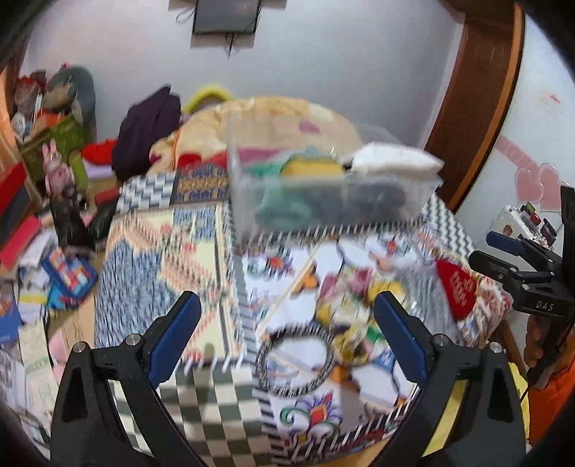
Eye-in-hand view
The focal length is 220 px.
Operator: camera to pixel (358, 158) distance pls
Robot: roughly 24.1 cm
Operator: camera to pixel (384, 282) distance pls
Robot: roughly 18.6 cm
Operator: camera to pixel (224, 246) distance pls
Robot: roughly 21.5 cm
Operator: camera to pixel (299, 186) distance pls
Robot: roughly 18.1 cm
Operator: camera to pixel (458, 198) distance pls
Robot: roughly 113.7 cm
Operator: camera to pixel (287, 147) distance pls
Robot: roughly 31.5 cm
